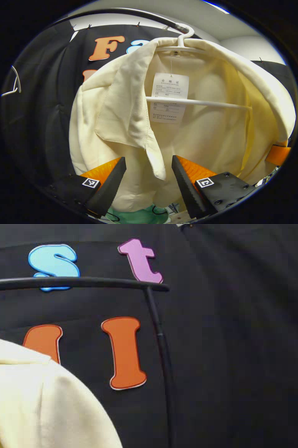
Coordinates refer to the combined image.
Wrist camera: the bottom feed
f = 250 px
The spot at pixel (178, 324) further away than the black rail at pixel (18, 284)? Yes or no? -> yes
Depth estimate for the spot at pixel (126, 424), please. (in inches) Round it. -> approximately 36 inches
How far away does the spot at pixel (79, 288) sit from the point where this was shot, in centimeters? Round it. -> approximately 93 centimeters
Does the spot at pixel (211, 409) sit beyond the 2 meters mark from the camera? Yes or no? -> no
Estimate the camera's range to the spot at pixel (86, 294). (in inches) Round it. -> approximately 37 inches
